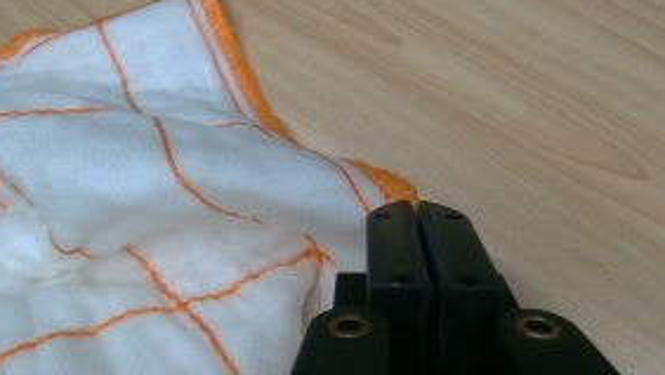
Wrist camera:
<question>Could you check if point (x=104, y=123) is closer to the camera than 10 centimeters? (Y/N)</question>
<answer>N</answer>
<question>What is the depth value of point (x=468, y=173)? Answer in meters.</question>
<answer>roughly 0.165 meters</answer>
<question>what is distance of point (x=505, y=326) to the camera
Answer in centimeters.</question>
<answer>roughly 7.0 centimeters</answer>
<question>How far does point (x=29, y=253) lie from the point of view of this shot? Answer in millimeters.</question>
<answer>roughly 141 millimeters</answer>
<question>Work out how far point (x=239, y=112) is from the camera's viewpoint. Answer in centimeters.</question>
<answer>roughly 18.4 centimeters</answer>
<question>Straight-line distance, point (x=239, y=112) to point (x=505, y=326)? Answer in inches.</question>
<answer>roughly 5.3 inches</answer>
